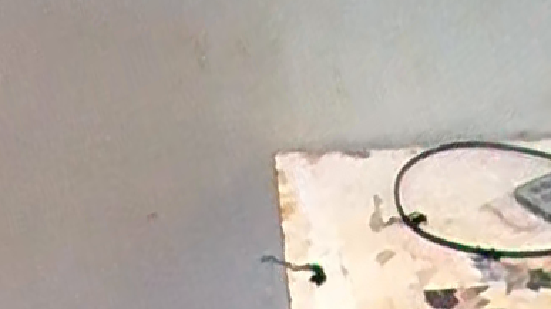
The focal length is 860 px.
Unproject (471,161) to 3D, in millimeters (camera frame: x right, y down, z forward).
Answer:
(140, 5, 627)

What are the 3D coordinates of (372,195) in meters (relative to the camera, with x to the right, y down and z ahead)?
(0.067, 0.029, 0.602)

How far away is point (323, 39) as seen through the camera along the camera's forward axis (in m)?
0.591

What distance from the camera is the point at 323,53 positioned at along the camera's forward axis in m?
0.597

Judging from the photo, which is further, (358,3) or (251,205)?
(251,205)

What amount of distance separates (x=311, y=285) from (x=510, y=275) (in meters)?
0.121

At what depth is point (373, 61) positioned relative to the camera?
2.005 feet

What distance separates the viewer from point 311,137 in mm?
638

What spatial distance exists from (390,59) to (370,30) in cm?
3.0

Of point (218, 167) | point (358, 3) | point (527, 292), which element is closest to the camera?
point (527, 292)

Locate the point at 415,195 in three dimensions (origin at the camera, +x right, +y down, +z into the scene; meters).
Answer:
(0.095, 0.028, 0.597)

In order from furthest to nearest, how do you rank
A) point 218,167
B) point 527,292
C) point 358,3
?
point 218,167
point 358,3
point 527,292

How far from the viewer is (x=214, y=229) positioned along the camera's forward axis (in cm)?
71.8

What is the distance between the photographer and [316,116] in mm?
629

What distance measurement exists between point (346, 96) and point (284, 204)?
9.3 cm

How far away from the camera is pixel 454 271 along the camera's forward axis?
54.0 centimetres

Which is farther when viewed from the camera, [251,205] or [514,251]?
[251,205]

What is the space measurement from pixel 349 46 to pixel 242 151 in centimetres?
11.9

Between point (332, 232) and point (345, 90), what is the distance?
0.356ft

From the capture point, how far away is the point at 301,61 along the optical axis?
1.954ft

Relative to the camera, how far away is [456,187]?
0.603 m

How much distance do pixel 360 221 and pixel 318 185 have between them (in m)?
0.045

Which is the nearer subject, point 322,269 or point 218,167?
point 322,269
